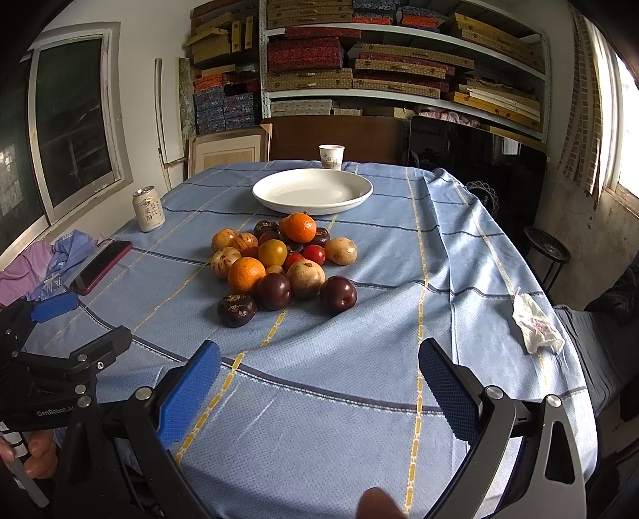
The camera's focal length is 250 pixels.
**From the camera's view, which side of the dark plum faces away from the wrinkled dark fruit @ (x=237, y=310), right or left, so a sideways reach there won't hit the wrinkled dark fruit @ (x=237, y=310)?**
right

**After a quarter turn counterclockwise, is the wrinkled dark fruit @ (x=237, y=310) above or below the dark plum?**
below

